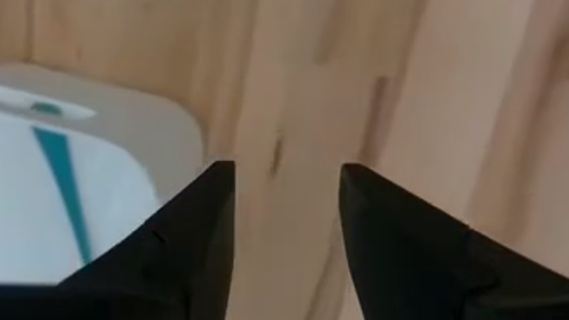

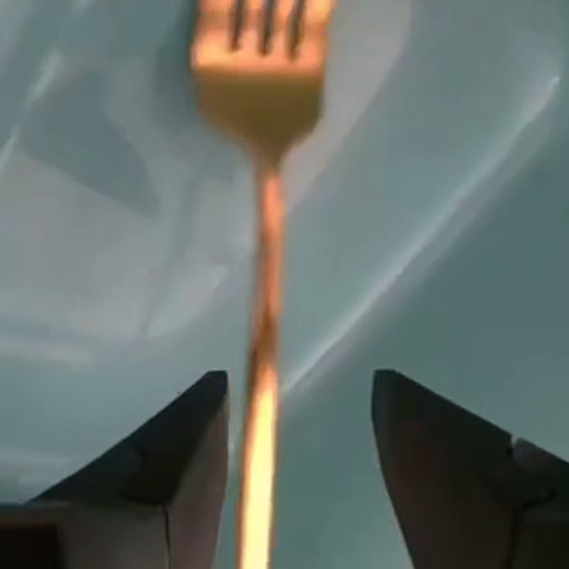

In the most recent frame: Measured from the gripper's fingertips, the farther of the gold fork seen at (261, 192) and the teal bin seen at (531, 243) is the teal bin.
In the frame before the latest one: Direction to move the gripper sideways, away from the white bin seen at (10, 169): right.
